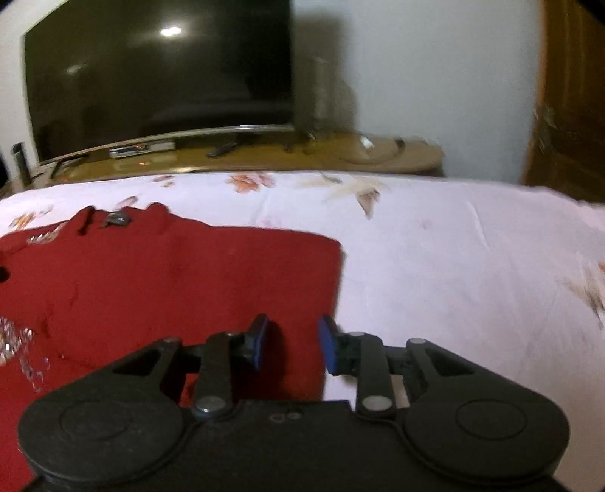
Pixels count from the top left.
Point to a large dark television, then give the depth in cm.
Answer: [159, 83], 68.1 cm
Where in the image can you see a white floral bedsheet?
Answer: [453, 265]
